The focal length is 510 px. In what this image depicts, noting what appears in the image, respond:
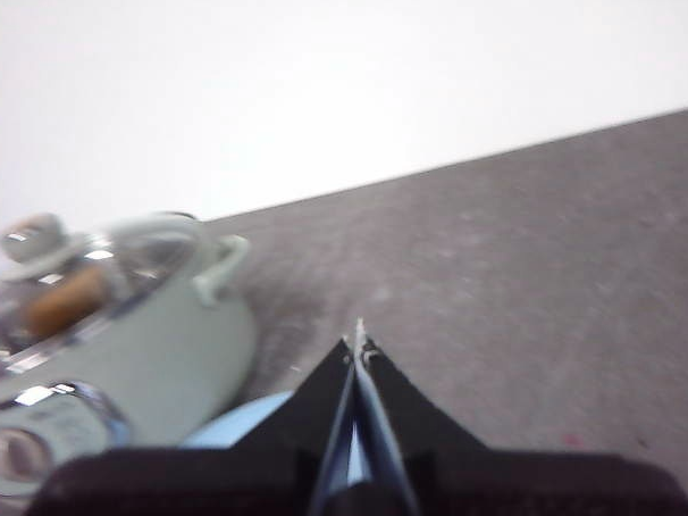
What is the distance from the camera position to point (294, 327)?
52.8 centimetres

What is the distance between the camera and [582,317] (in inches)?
15.62

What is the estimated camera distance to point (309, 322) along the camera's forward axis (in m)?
0.527

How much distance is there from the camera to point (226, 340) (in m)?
0.418

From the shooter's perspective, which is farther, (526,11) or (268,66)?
(268,66)

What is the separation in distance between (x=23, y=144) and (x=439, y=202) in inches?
29.73

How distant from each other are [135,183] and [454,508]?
974mm

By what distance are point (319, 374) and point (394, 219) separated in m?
0.589

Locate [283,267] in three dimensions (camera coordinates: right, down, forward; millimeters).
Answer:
(-79, 13, 670)

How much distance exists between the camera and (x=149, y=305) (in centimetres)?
36.2

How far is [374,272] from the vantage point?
0.576 meters

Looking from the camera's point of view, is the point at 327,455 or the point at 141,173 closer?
the point at 327,455

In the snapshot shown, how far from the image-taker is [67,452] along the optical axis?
0.341 metres

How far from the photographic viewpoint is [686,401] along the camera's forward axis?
304 millimetres

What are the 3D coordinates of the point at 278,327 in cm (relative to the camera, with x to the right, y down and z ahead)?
(-6.8, 7.3, 53.8)

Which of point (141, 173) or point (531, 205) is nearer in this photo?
point (531, 205)

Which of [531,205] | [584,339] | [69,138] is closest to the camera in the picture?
[584,339]

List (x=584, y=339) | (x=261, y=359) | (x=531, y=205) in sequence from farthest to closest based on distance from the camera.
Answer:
(x=531, y=205), (x=261, y=359), (x=584, y=339)

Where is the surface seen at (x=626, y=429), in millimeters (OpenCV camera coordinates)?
(167, 101, 302)

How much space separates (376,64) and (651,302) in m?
0.510

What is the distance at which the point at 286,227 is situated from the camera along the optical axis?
31.24 inches

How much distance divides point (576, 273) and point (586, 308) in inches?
2.05

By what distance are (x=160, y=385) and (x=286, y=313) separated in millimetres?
204
